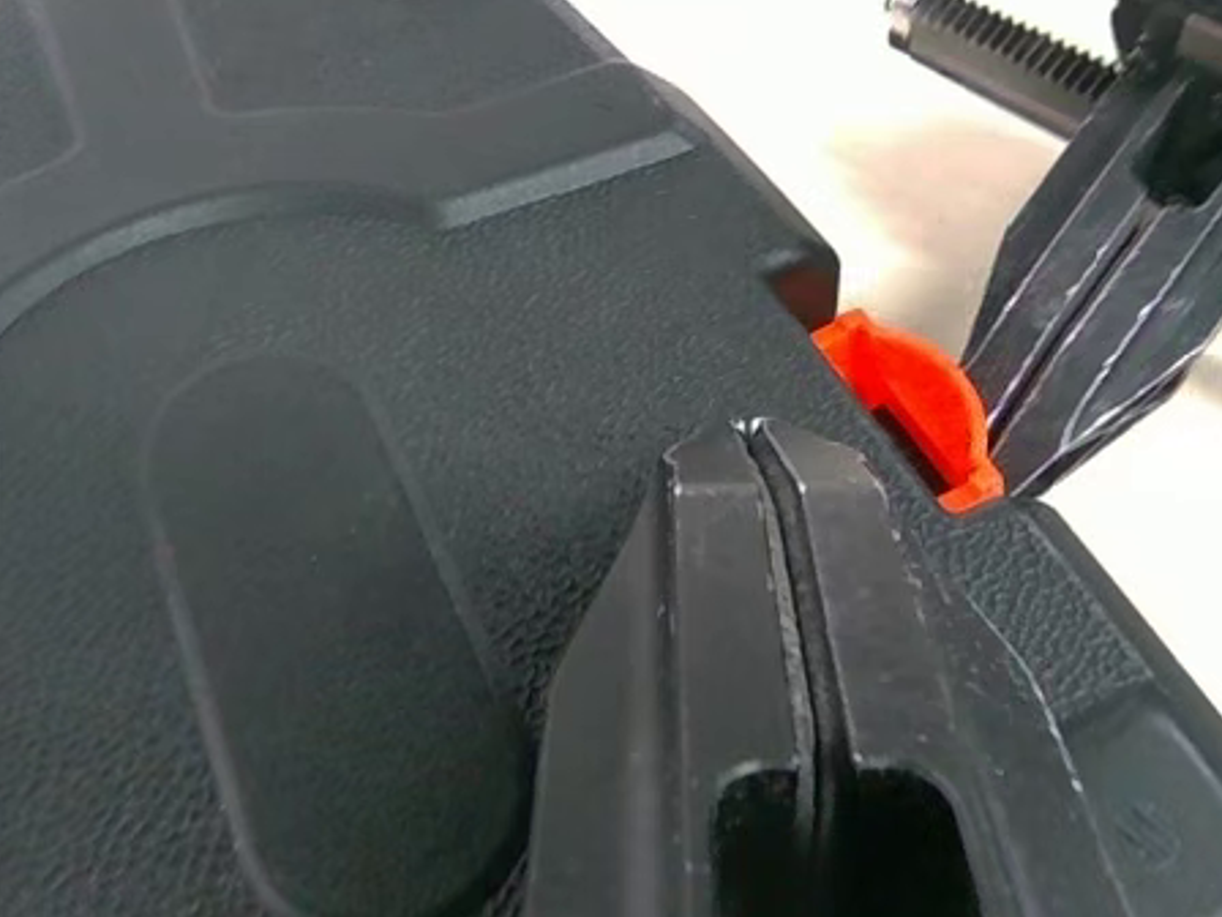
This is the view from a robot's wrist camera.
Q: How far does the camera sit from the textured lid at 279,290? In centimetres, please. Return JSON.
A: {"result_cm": 11.8}
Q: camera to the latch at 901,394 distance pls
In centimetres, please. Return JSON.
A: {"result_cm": 11.7}
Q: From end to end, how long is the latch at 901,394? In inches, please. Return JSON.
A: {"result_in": 1.1}
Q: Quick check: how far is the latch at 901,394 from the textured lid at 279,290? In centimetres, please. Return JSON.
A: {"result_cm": 6.9}
